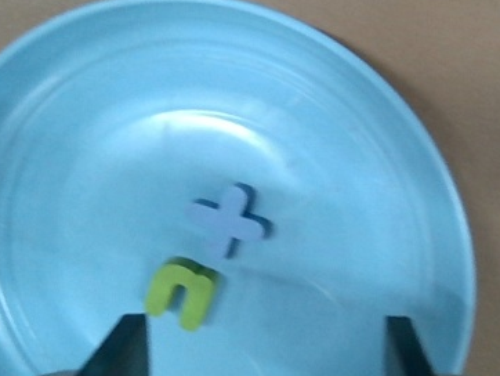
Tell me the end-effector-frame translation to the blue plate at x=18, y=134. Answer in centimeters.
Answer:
9.2 to the left, then 6.6 up, then 3.6 forward
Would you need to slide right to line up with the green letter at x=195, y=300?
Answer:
Nope.
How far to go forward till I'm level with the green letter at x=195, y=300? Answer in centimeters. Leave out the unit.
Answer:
3.8
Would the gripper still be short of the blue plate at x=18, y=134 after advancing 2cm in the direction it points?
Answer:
Yep.
